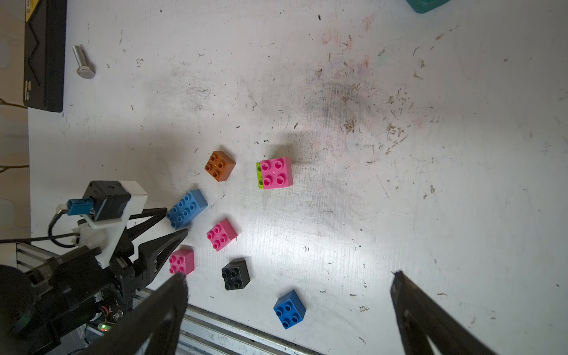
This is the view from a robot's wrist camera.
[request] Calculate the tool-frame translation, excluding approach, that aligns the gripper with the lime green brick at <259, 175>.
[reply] Left: 1.6 inches / down: 1.0 inches.
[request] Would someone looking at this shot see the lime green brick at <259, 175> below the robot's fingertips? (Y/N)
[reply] N.
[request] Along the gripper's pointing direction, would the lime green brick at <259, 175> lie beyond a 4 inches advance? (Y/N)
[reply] Y.
